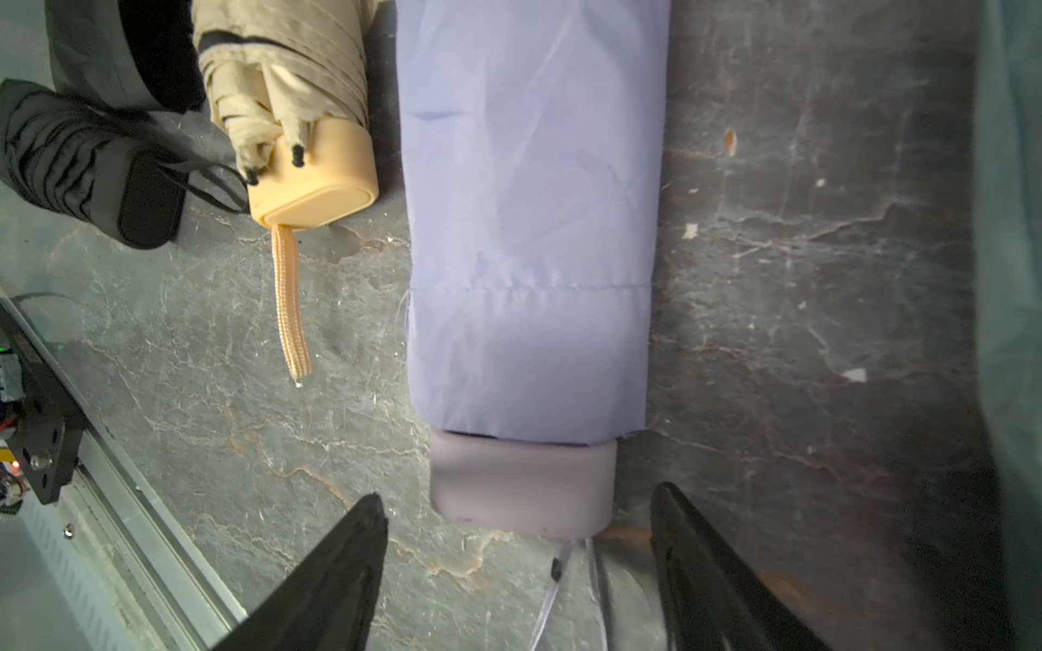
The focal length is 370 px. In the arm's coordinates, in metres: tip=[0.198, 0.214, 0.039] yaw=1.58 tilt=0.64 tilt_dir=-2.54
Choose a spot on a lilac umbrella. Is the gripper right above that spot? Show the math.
Lilac umbrella: at (521, 478)
Where the gripper would land: (522, 514)
Gap right in the picture ≈ 0.000 m
Gap up in the picture ≈ 0.009 m
Picture right, in the arm's axes = (cos(yaw), sin(yaw)) = (cos(1.58), sin(1.58)) = (-0.009, 1.000)
Picture up, in the arm's axes = (-sin(yaw), cos(yaw)) = (-1.000, -0.009)
Move = gap right × picture right + gap up × picture up = 0.000 × (-0.009, 1.000) + 0.009 × (-1.000, -0.009) = (-0.009, 0.000) m
New position = tip + move = (0.198, 0.214) + (-0.009, 0.000) = (0.189, 0.214) m
Distance to move = √((-0.009)² + 0.000²) = 0.009 m
Lined up (within 0.02 m)? 0.009 < 0.02, so yes
